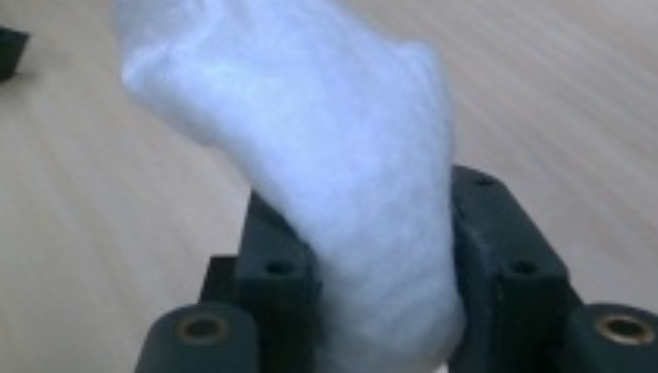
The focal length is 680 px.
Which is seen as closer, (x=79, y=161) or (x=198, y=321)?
(x=198, y=321)

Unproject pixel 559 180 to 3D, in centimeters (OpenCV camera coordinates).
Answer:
(6.9, -0.2, 20.5)

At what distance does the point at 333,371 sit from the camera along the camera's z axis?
8.8 centimetres

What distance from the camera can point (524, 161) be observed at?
8.30 inches

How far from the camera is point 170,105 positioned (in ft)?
0.315

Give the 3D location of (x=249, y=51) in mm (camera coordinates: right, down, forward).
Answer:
(-11, -19, 94)

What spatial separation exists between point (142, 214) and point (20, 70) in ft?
0.343

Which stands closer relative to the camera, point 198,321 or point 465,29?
point 198,321

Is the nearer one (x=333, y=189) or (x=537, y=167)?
(x=333, y=189)

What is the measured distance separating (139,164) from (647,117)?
16.8cm

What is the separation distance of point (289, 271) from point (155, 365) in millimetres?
20

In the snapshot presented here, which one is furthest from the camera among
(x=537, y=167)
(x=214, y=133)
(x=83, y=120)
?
(x=83, y=120)

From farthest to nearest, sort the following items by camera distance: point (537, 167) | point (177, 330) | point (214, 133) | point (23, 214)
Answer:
point (23, 214) > point (537, 167) > point (214, 133) > point (177, 330)

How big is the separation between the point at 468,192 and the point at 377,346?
26 millimetres

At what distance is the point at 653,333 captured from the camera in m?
0.070

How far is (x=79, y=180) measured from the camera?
238mm

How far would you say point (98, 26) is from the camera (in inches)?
11.36

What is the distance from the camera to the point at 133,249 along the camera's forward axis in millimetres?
218

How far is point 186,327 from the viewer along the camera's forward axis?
0.228 feet

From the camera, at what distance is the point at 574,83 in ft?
0.739

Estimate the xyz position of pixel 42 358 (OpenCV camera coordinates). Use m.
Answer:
(-0.085, 0.051, 0.200)

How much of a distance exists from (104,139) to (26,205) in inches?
1.41

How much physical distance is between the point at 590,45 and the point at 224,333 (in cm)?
20.3
